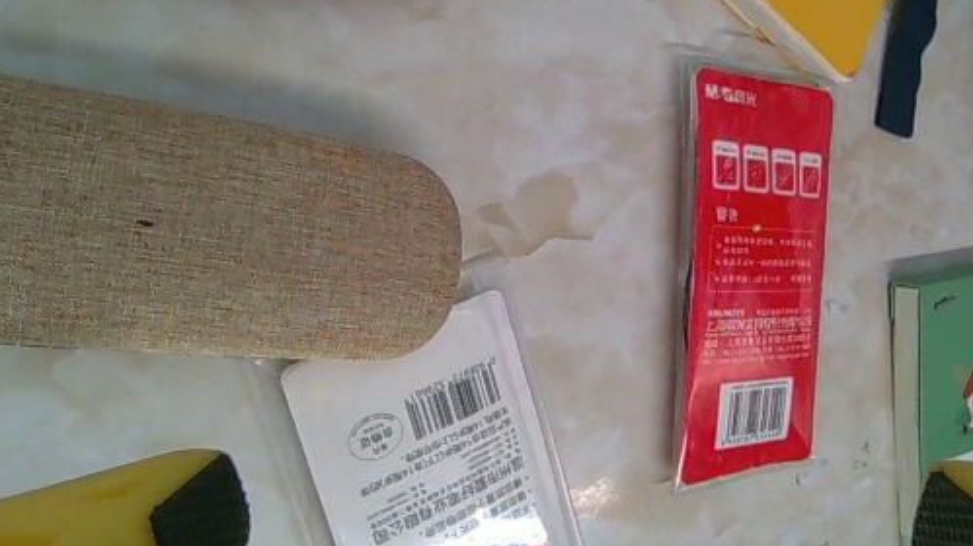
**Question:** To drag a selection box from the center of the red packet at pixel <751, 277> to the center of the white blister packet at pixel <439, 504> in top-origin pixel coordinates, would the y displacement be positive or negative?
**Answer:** Positive

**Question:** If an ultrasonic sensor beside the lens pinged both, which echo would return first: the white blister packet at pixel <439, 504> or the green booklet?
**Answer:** The white blister packet

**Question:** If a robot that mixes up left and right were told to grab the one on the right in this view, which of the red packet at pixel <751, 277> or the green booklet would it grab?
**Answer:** The red packet

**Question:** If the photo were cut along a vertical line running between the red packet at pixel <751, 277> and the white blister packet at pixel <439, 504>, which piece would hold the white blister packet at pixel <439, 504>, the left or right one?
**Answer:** Left

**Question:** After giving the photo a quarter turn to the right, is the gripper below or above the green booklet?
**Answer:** Above

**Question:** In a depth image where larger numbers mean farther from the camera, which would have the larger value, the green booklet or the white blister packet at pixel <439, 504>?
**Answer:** The green booklet

